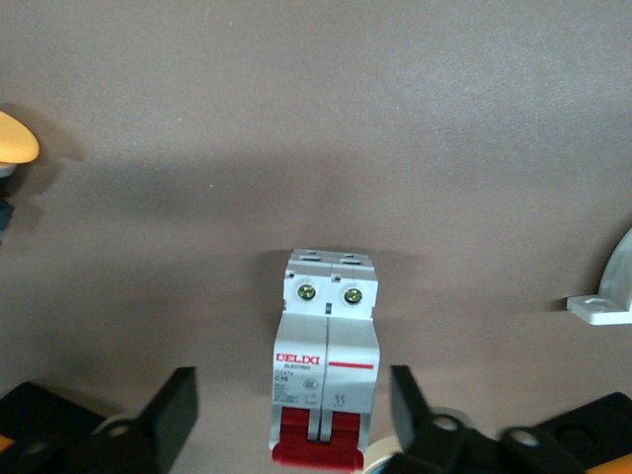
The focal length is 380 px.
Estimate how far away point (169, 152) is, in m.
0.173
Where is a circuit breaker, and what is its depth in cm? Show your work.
Pixel: (326, 366)
Opposite edges: (272, 354), (378, 365)
Span in the image = sqrt((378 - 272)^2 + (365 - 354)^2) = 107 px
Real span ≈ 3.6 cm
Distance from the camera = focal length * real span / span in the image = 380 * 3.6 / 107 = 12.8 cm
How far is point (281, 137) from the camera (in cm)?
16.9
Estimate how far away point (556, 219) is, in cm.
17.4
